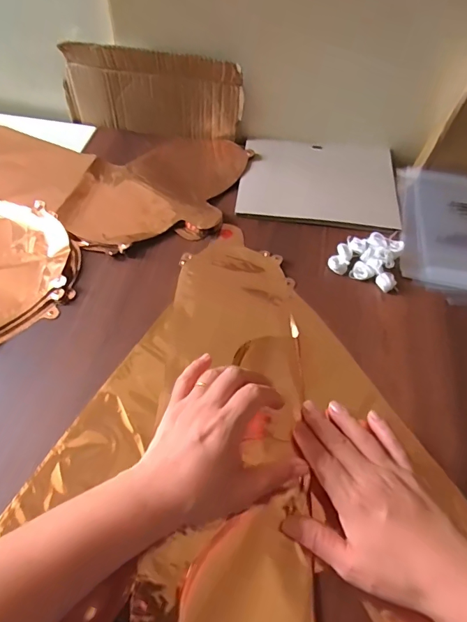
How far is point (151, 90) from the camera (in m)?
0.58
